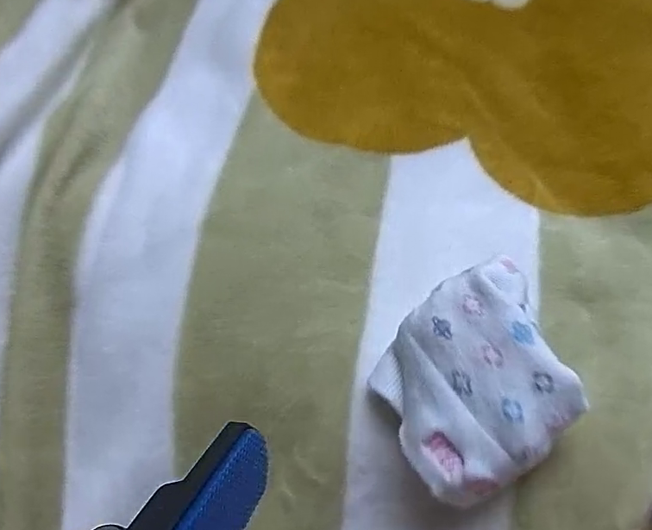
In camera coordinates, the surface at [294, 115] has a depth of 238 mm.
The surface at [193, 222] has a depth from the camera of 226 mm.
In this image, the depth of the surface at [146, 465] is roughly 202 mm.
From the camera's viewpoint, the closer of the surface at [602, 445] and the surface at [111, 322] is the surface at [602, 445].
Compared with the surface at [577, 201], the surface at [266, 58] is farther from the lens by 49 mm.
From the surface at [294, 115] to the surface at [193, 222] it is 66 mm.
